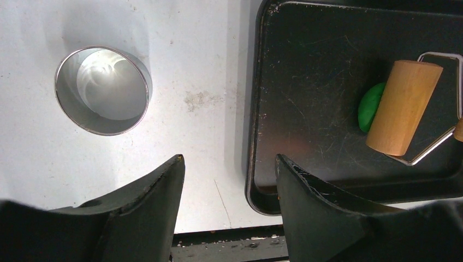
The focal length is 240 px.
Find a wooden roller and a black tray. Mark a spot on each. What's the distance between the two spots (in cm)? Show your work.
Wooden roller: at (414, 77), depth ≈ 21.9 cm
Black tray: at (332, 43), depth ≈ 24.1 cm
Gap in the image plane ≈ 7.9 cm
Depth gap = 24.1 - 21.9 = 2.2 cm
Straight-line distance = √(gap in the image plane² + depth gap²) = √(7.9² + 2.2²) = 8.2 cm
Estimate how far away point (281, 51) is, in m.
0.235
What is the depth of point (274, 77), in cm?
24.3
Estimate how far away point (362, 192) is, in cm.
31.1
